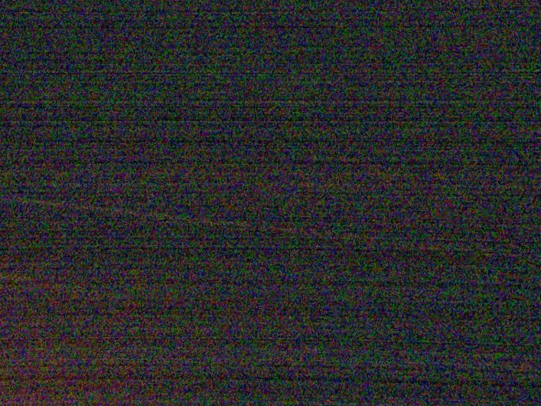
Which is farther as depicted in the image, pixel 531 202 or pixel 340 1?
pixel 340 1

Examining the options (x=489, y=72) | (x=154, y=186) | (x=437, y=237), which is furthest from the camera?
(x=489, y=72)

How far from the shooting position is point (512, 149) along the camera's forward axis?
9342mm

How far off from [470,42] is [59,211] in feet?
149

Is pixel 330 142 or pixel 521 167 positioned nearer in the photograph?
pixel 521 167

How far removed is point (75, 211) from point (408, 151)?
472 cm

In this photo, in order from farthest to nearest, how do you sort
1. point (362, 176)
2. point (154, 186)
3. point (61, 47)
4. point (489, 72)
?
point (61, 47)
point (489, 72)
point (154, 186)
point (362, 176)

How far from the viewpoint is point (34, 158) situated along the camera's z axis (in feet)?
45.0

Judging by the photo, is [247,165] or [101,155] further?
[101,155]

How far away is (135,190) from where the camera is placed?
40.1 ft

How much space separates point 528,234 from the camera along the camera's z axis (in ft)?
29.5

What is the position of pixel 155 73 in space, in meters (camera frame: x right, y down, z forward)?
(-6.26, -6.79, 40.98)

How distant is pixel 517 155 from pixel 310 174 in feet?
8.62

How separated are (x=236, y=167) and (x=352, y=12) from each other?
220 feet

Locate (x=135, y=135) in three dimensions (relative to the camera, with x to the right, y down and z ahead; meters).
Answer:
(-2.27, -1.09, 12.59)

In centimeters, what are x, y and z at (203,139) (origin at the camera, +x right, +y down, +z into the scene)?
(-106, -97, 1190)

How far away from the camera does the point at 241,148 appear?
38.8 ft

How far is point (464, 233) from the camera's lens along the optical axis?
360 inches

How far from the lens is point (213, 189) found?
1144cm

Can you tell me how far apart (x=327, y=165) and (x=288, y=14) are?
2579 inches

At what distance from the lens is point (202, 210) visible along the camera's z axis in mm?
11165

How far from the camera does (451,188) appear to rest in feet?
31.3

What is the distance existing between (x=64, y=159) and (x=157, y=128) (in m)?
2.19
